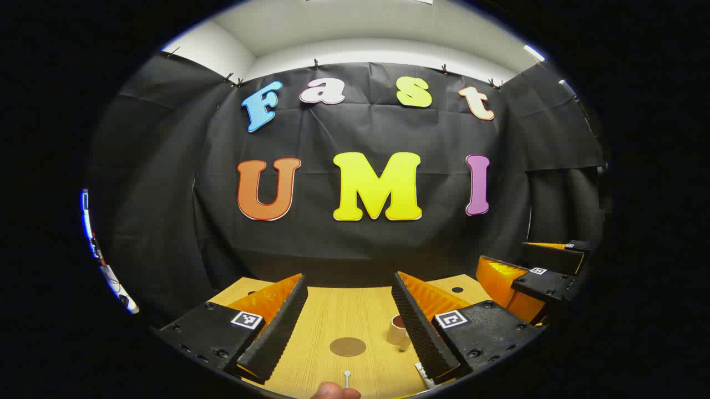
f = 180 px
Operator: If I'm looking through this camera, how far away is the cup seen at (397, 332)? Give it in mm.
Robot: 300
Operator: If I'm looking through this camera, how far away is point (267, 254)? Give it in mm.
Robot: 672
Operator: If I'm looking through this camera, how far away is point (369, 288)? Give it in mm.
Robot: 657
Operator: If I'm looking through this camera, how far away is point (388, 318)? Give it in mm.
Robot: 441
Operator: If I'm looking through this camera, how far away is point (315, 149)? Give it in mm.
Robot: 700
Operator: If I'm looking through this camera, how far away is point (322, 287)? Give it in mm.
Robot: 657
